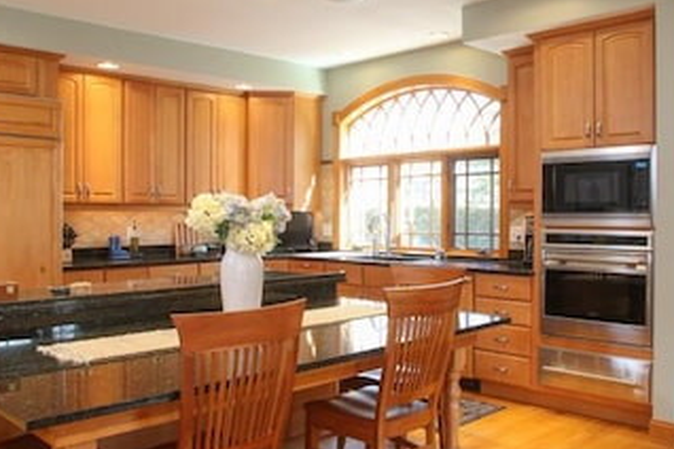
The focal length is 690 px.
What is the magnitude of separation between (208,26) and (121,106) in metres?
1.05

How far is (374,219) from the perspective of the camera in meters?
6.21

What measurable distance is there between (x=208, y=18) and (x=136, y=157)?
141 centimetres

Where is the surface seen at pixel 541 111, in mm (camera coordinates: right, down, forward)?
(1271, -703, 4257)

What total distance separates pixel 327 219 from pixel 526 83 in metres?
2.47

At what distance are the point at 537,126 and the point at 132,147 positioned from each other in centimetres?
318

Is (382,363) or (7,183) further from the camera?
(7,183)

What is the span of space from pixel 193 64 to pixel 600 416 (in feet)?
12.9

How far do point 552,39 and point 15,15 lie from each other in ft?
11.4

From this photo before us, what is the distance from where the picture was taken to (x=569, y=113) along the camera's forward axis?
413 centimetres

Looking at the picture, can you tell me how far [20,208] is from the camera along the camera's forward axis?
4579mm

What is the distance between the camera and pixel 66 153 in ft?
17.2

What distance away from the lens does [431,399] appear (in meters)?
2.86

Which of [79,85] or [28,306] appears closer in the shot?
[28,306]

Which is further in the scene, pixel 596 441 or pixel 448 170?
pixel 448 170

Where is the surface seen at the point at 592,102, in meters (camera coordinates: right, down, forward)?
(1.50, -0.71, 4.02)

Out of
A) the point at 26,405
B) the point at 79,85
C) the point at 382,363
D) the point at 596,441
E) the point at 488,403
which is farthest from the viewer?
the point at 79,85

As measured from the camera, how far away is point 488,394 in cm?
465

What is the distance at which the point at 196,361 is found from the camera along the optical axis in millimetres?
1912

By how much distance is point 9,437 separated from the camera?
2508 millimetres

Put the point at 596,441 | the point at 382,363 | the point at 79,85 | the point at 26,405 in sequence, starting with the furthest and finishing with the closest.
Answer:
the point at 79,85, the point at 596,441, the point at 382,363, the point at 26,405

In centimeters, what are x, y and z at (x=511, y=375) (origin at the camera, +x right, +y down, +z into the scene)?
(114, 98, 445)

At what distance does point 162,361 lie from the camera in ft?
7.53
